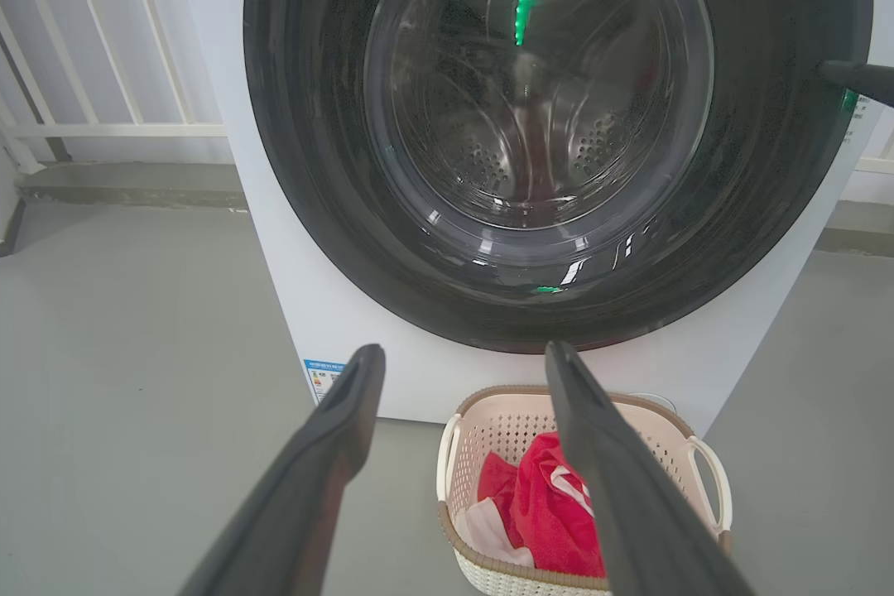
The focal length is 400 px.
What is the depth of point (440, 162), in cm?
44.7
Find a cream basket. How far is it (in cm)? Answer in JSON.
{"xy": [502, 416], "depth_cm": 57.4}
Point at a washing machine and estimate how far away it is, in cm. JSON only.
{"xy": [543, 170], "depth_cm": 43.9}
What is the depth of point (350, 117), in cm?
38.9
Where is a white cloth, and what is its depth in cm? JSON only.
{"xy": [481, 522], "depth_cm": 51.2}
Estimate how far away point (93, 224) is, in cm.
137.7
